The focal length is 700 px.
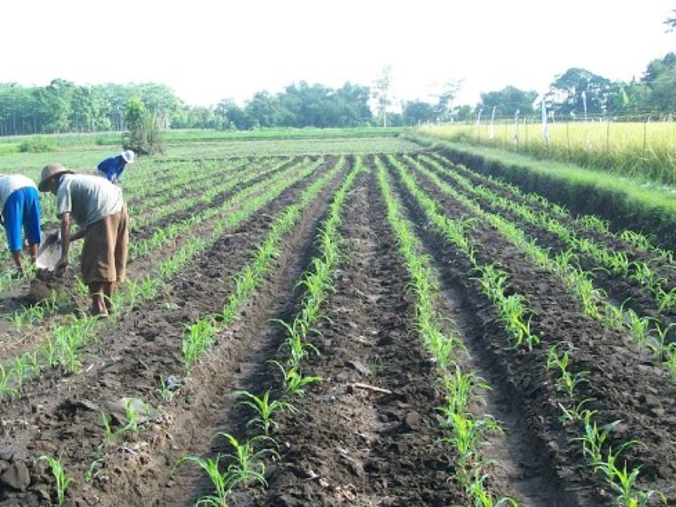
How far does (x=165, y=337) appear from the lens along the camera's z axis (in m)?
5.92

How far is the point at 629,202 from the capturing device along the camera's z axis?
11634 mm

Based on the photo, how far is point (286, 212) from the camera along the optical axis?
42.9 ft

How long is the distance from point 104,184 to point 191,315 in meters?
1.51

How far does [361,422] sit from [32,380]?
2.49 metres

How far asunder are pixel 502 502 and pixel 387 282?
5.00m

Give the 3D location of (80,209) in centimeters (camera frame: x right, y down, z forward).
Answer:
(-245, -42, 652)

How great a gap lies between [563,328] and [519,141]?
66.9 ft

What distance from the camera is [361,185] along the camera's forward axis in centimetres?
1940

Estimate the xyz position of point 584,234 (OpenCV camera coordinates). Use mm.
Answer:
(3728, -294, 10920)

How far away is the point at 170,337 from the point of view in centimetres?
594

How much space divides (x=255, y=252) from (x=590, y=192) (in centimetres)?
713

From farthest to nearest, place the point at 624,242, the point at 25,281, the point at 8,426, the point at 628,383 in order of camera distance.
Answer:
the point at 624,242 → the point at 25,281 → the point at 628,383 → the point at 8,426

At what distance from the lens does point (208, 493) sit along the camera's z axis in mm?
3697

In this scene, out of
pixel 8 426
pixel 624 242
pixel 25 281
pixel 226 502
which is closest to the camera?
pixel 226 502

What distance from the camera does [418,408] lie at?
4674 mm

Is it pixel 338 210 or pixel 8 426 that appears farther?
pixel 338 210

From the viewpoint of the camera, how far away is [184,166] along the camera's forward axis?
29.2 m

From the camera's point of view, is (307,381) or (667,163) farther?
(667,163)

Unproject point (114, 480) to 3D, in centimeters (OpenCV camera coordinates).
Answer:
(-119, 121, 367)

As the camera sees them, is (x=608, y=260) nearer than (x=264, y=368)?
No

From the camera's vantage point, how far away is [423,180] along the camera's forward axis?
20380 mm

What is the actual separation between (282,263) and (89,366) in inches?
168
